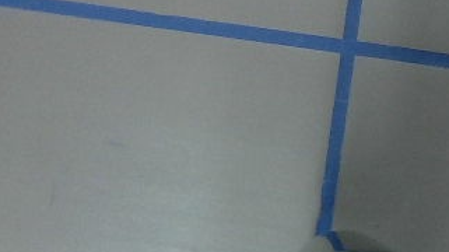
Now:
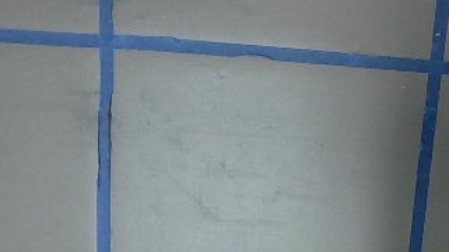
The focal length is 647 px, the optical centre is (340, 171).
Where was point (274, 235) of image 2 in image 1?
out of view
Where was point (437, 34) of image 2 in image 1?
out of view
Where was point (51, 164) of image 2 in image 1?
out of view
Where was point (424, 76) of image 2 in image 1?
out of view
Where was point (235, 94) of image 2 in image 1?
out of view
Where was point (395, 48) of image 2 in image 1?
out of view
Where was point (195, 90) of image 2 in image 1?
out of view
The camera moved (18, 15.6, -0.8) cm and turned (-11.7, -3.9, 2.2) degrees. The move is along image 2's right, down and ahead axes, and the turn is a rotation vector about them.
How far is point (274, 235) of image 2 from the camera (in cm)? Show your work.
Match in image 1: out of view, so can't triangulate
Depth by eye ≈ 50.1 cm
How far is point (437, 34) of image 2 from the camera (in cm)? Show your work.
Match in image 1: out of view, so can't triangulate
Depth by eye ≈ 47.1 cm
